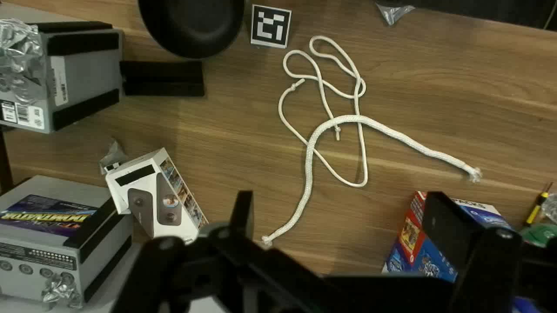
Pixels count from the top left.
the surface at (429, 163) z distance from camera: 25.6 in
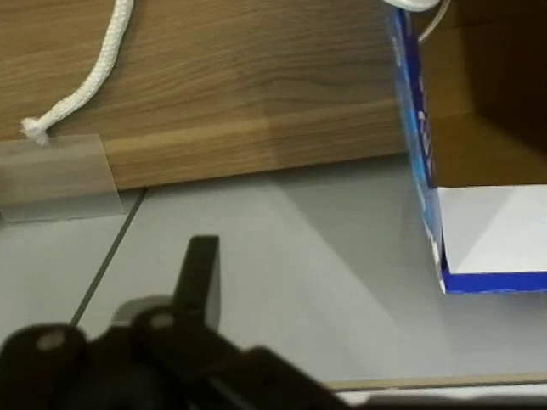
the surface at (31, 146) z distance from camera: 23.6 in
